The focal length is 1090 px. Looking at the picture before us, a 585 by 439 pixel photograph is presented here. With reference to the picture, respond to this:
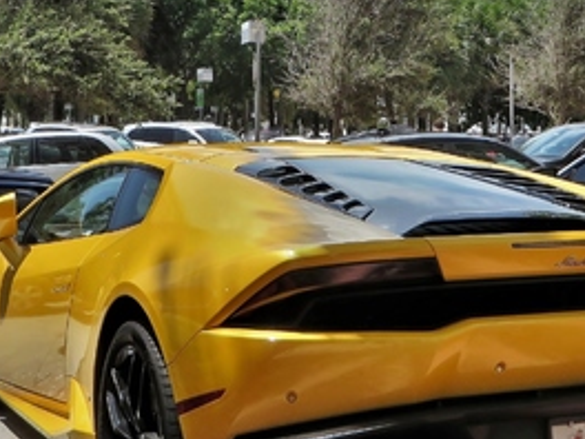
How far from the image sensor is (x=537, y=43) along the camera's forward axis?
3791cm

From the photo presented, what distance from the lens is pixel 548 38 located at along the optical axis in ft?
119

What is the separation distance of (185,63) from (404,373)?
5354cm

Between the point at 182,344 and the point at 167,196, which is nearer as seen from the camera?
the point at 182,344

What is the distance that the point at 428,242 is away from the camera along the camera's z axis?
2959 mm

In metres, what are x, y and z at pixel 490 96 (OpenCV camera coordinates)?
(10.60, -6.55, 57.56)

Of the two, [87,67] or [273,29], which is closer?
[87,67]

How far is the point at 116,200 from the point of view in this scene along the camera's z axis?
4257mm

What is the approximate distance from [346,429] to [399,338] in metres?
0.27

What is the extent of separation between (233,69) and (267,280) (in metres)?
52.2

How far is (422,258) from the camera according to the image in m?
2.93

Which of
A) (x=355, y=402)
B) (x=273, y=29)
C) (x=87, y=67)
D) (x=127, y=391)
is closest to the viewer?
(x=355, y=402)

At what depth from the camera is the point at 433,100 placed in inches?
1392

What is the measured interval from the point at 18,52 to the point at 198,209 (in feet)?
84.9

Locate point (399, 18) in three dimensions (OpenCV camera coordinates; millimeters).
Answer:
(3094, -5777, 31050)

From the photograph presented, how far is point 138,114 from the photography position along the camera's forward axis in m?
33.1

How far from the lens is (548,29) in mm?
36291

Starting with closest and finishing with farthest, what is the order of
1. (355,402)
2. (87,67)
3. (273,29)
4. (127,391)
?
(355,402) → (127,391) → (87,67) → (273,29)

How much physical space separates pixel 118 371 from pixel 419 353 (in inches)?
43.8

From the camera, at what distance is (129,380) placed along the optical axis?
3507mm

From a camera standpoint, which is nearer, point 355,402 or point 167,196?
point 355,402

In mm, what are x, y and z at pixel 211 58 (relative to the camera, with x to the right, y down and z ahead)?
(-4011, -7996, 54292)

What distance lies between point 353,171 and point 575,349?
1119 millimetres
